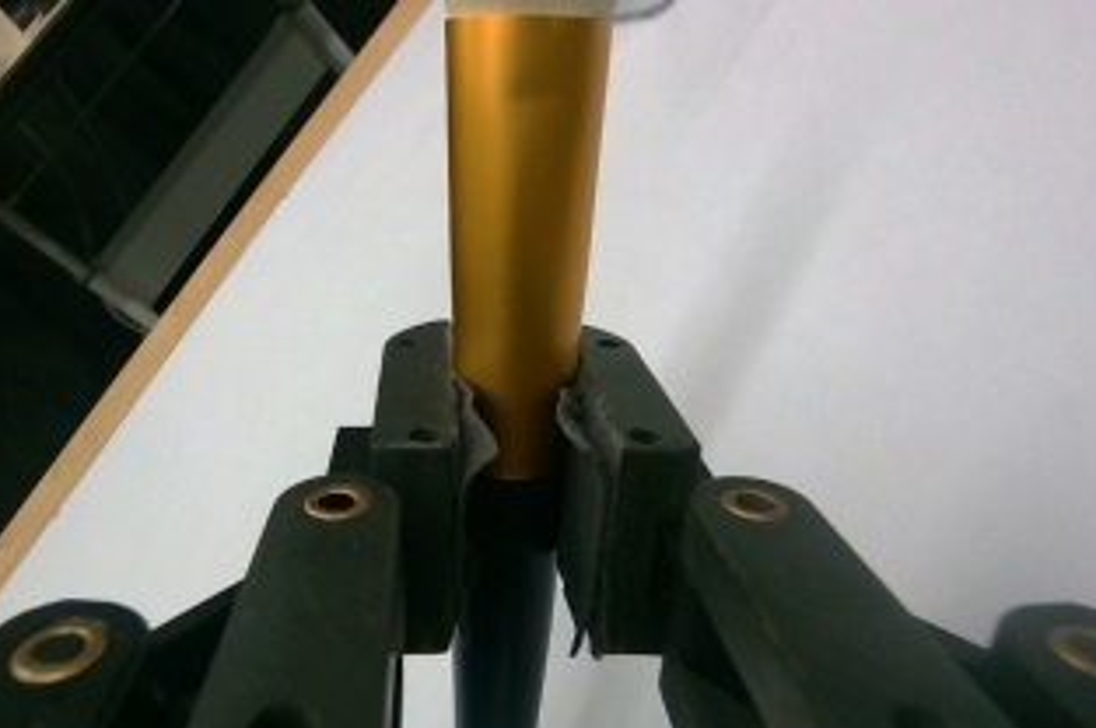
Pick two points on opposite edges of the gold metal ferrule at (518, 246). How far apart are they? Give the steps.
Real size ≈ 1.6 cm
Opposite edges: (453, 246), (586, 246)
Size in pixels = 586 - 453 = 133 px
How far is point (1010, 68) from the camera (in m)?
0.182
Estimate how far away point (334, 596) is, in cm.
6.3
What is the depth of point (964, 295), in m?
0.159
